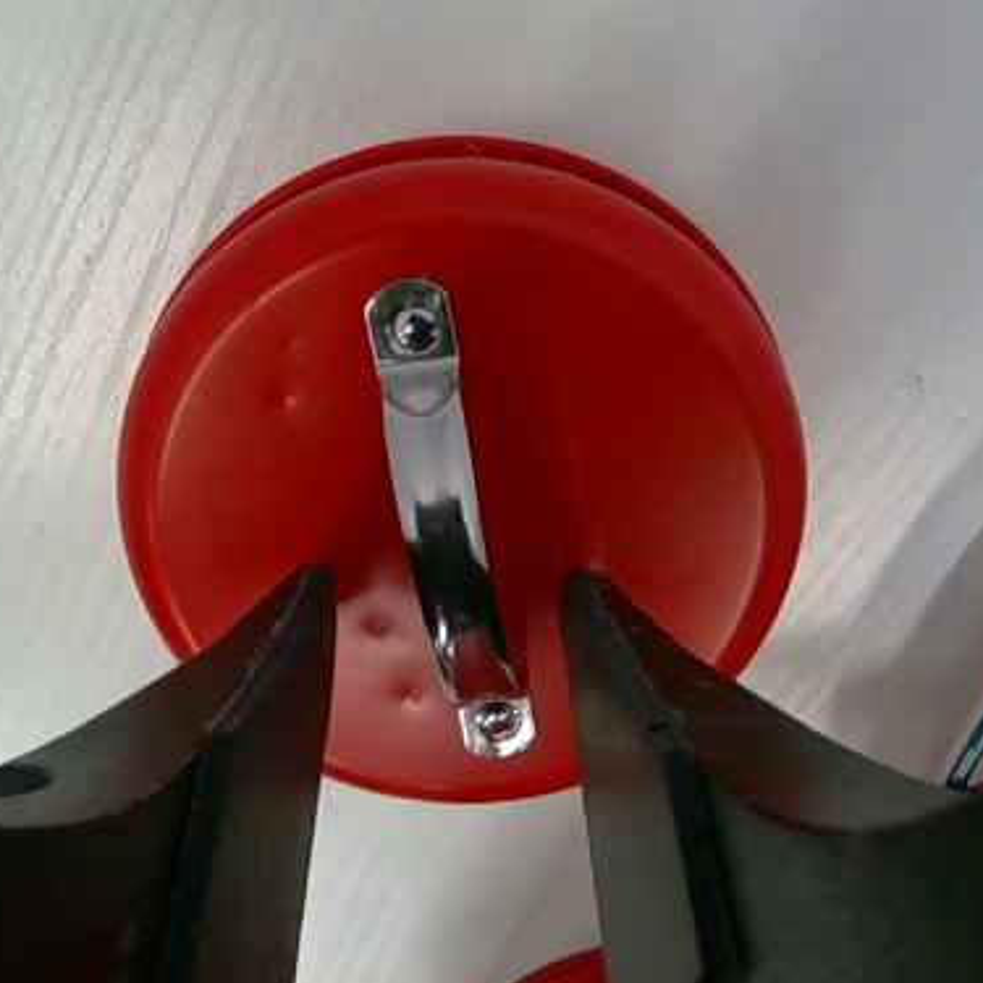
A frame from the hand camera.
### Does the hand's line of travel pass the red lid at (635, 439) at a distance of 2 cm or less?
nope

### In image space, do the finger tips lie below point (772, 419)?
yep

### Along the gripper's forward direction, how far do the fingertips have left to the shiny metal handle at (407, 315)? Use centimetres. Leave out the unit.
1.7

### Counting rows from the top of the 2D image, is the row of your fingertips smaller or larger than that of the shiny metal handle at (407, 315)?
larger

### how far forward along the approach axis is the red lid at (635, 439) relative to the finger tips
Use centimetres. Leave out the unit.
1.3

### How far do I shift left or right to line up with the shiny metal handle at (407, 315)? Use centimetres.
0.6 to the left

